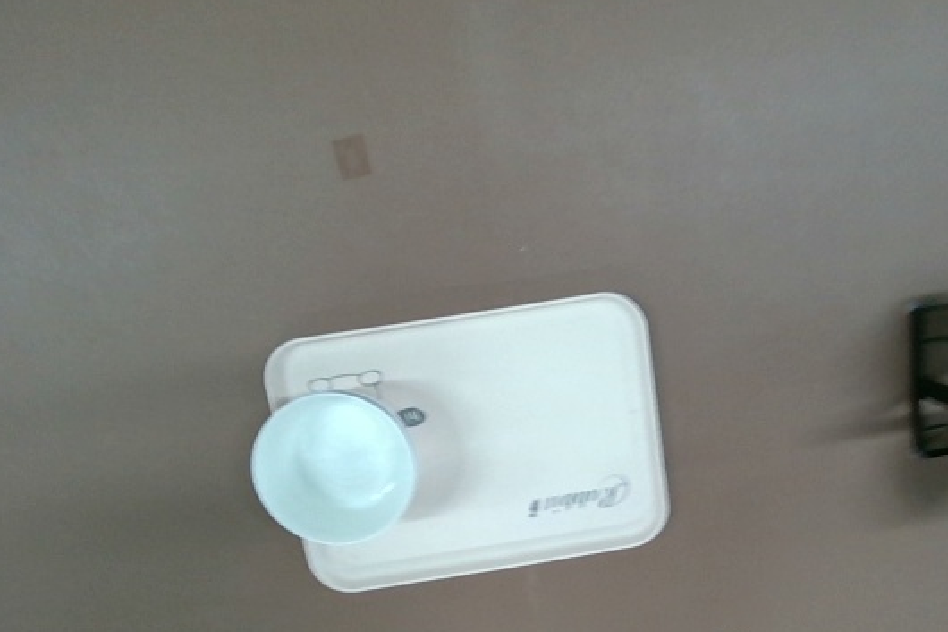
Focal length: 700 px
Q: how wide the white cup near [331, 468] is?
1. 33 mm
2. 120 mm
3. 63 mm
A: 2
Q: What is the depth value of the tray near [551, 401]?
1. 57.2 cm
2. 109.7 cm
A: 1
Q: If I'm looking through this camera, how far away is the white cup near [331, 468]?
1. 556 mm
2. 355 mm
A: 1
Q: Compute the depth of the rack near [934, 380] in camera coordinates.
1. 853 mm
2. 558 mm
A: 2
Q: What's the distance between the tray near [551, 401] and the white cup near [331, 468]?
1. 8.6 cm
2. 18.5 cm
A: 2
